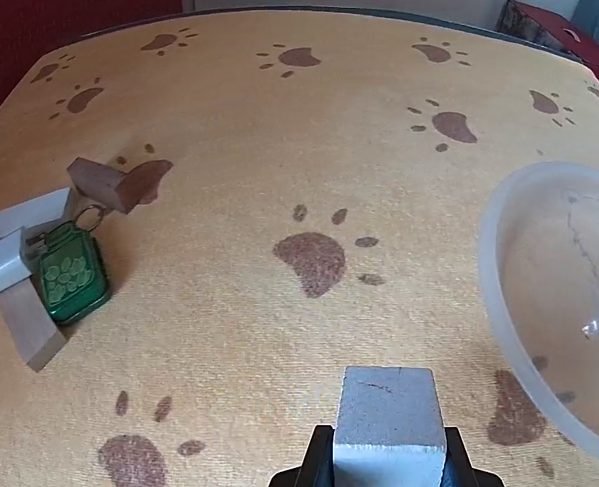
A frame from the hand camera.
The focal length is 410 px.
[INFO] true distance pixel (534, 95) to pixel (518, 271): 0.25 metres
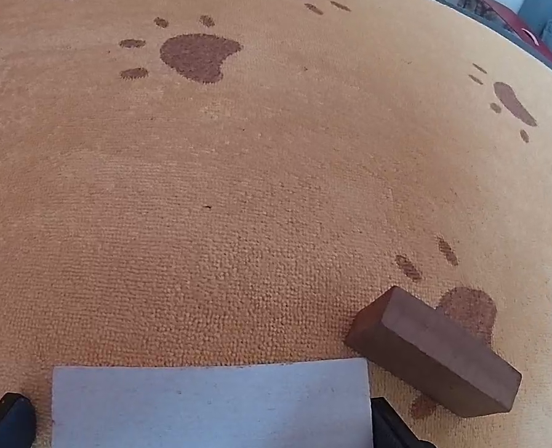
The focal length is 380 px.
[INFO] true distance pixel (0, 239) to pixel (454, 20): 0.37 metres
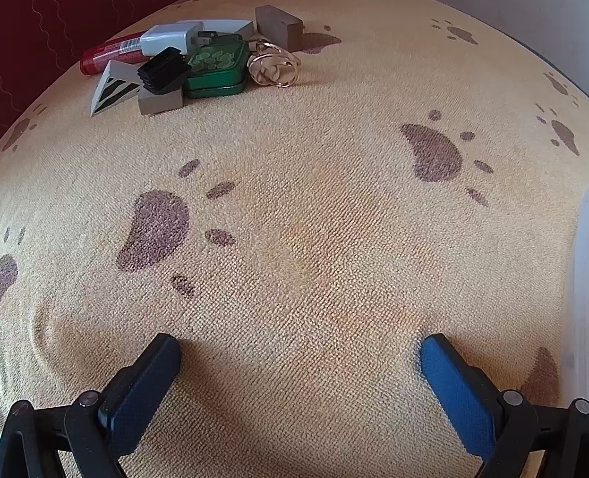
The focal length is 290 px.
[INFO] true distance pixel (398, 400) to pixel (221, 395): 0.07 metres
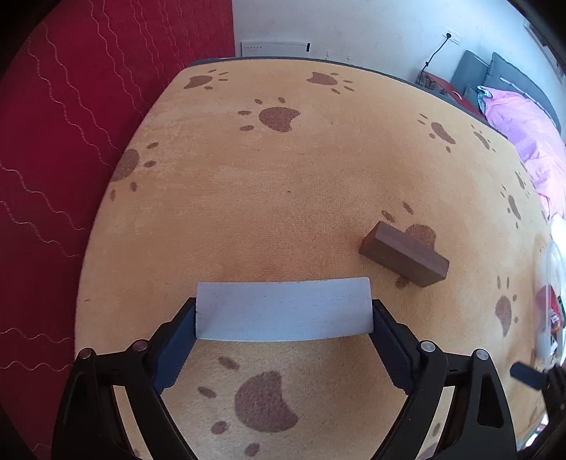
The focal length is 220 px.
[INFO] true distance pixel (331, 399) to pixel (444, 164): 0.25 metres
